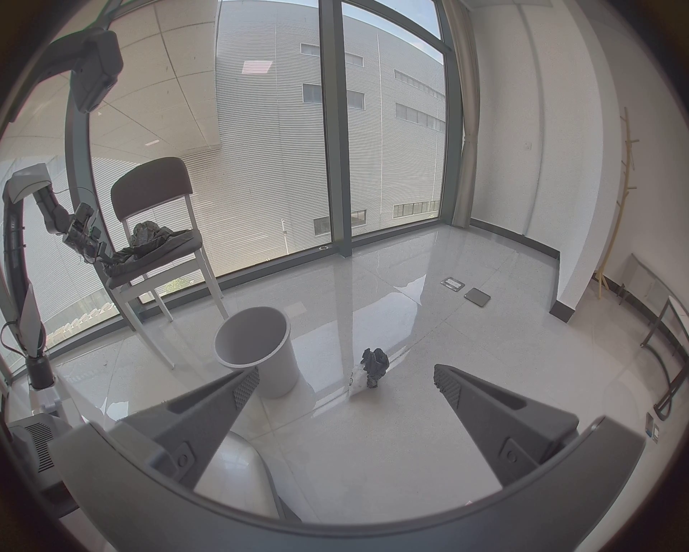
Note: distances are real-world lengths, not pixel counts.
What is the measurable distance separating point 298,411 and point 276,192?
113.2cm

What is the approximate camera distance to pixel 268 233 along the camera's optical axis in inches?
45.10

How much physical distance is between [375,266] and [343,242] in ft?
0.951

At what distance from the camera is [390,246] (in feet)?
4.808

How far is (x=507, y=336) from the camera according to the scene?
2.139 ft

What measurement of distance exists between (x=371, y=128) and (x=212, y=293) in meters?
1.470

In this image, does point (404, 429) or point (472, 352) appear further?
point (472, 352)

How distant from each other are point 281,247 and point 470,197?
2.085m

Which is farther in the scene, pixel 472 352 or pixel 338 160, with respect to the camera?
pixel 338 160

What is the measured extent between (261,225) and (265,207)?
0.376ft

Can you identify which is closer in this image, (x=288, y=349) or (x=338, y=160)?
(x=288, y=349)

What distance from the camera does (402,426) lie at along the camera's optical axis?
1.435ft

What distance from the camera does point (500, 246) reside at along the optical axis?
149.9 centimetres

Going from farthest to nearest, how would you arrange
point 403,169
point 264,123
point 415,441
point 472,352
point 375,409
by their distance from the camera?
1. point 403,169
2. point 264,123
3. point 472,352
4. point 375,409
5. point 415,441

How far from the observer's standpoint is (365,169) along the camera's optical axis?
51.03 inches

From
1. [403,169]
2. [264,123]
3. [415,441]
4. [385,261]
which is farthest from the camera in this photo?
[403,169]

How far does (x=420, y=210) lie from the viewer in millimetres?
1890

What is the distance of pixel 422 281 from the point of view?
40.99 inches

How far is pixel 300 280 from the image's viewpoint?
109.0 cm

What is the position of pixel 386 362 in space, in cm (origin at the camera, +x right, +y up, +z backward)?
(12.0, -24.2, -48.6)

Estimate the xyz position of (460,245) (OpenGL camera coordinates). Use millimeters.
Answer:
(1054, 276, -1486)

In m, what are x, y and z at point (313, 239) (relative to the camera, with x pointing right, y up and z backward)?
(-0.227, 0.271, -1.345)

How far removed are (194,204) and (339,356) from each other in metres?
1.086
